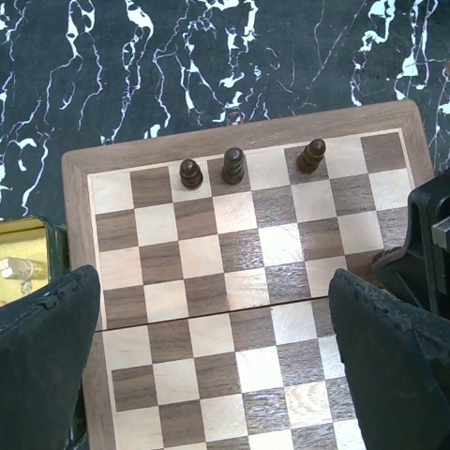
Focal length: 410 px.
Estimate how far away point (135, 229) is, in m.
0.312
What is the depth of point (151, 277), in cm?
30.6
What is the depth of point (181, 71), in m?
0.358
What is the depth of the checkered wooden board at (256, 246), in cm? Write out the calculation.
Real size ≈ 10.5 cm
Edges: (245, 169), (265, 304)
Apparent size = sqrt((265 - 245)^2 + (304 - 169)^2) = 136 px
Distance = focal length * real size / apparent size = 410 * 10.5 / 136 = 31.7 cm
